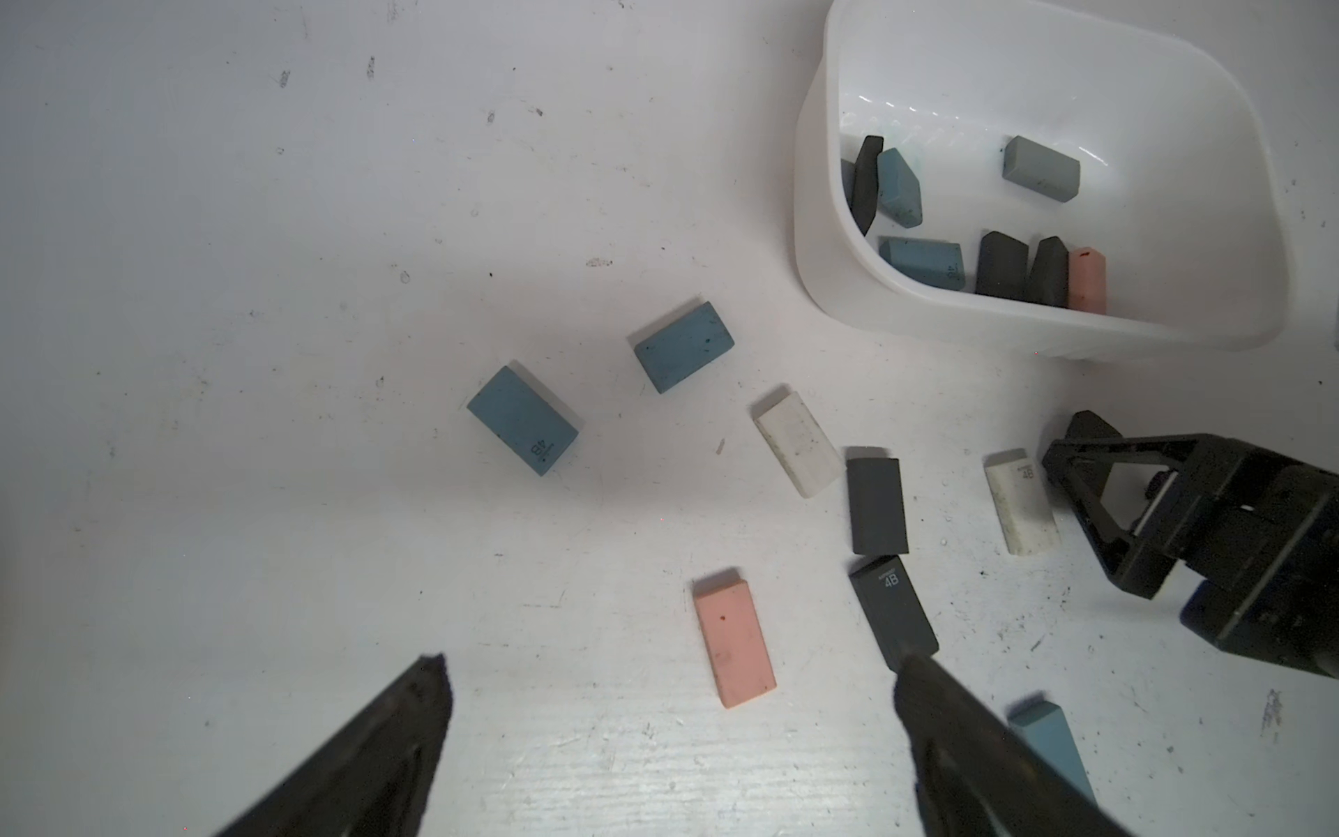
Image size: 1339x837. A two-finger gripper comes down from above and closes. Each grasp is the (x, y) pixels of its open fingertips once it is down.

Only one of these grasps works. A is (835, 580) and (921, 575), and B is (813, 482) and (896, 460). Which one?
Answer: A

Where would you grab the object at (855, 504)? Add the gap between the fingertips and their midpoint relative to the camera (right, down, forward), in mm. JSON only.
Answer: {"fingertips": [[821, 557], [928, 559]], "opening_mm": 57, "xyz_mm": [102, 68, 230]}

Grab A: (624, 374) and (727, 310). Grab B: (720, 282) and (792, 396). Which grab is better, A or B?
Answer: A

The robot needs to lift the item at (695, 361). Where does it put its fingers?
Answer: [[658, 309], [709, 391]]

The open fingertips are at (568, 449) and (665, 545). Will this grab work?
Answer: No

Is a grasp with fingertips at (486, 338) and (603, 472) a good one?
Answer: Yes

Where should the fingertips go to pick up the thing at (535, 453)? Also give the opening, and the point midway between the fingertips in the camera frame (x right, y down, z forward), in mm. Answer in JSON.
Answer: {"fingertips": [[488, 464], [561, 384]], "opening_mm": 47, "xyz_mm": [-65, 6, 216]}

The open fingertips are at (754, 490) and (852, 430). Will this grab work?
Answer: Yes

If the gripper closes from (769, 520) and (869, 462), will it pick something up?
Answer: No

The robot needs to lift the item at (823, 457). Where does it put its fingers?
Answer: [[759, 472], [831, 420]]

